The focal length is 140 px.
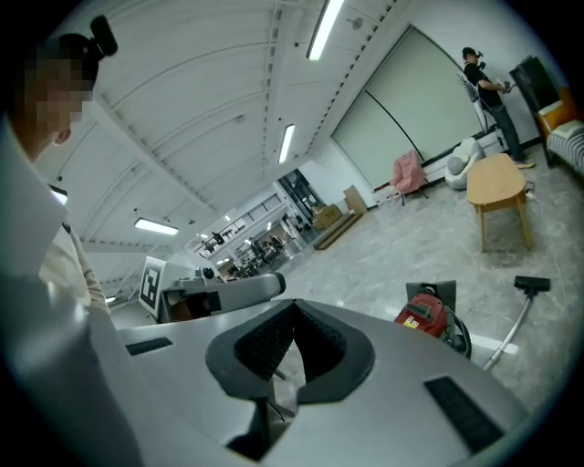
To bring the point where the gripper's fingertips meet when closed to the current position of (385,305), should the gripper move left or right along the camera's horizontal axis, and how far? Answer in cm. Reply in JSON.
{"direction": "right", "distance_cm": 85.0}

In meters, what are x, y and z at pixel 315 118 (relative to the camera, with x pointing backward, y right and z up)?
(-2.886, 0.581, 2.919)

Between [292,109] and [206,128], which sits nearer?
[206,128]

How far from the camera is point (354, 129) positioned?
2969mm

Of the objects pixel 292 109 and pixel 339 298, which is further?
pixel 292 109

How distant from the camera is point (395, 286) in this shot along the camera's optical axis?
1.117 meters

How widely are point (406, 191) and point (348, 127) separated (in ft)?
7.599

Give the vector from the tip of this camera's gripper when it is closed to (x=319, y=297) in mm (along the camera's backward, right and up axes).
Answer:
(-1790, 409, -897)

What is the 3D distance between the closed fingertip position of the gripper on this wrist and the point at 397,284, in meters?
1.526

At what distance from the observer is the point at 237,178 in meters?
3.201

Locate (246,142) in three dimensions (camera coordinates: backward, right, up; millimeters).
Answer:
(-2344, -887, 1764)

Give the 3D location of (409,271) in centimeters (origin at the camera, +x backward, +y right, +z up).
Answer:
(-113.5, 119.2, -39.1)

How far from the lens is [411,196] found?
99.38 inches

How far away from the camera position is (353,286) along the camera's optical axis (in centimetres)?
159.8

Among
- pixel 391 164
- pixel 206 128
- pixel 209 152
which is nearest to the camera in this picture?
pixel 206 128

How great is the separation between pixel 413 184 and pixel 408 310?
107.05 inches

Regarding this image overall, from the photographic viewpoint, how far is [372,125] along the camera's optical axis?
250.4 cm

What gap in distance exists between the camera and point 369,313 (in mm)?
1083

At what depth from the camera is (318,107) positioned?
2.534 metres

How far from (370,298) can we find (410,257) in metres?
0.665

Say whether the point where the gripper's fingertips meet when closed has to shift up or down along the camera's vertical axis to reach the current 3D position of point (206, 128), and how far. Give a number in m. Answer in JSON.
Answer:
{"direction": "up", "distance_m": 1.546}

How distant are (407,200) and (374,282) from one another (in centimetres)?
241.1

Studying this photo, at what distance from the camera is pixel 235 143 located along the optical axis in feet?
7.139

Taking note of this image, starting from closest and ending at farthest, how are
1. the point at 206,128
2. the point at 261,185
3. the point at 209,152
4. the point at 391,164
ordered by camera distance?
1. the point at 206,128
2. the point at 209,152
3. the point at 391,164
4. the point at 261,185

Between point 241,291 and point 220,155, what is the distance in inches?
110.93

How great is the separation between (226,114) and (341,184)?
3994 mm

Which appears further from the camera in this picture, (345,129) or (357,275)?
(345,129)
